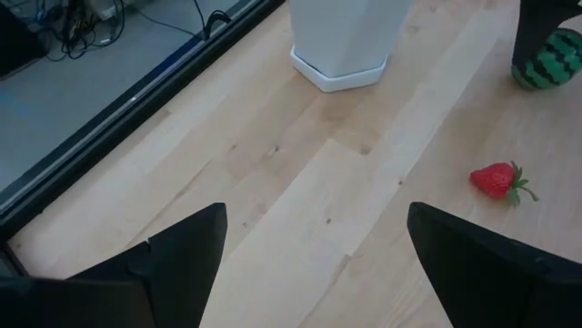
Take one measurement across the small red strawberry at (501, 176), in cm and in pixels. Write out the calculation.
True size ≈ 3.3 cm
Edges: (499, 163), (506, 198)
Size in the image = √((506 − 499)² + (198 − 163)²) = 36 px
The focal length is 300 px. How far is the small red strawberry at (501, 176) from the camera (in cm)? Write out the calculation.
Depth = focal length × true size / size in the image = 300 × 3.3 / 36 = 27.5 cm
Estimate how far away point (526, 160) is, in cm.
30.4
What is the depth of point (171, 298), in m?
0.069
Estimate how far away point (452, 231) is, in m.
0.081
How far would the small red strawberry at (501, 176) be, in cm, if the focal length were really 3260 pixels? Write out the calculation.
Depth = focal length × true size / size in the image = 3260 × 3.3 / 36 = 298.8 cm
